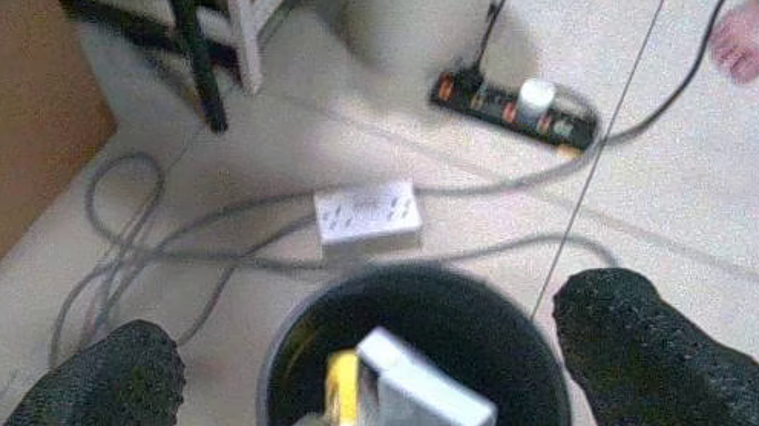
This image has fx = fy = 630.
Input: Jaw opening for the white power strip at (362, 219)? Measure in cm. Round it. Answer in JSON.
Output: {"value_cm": 9}
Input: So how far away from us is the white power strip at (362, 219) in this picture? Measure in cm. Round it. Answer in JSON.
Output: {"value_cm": 79}
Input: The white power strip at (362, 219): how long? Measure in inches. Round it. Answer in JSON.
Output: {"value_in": 5}
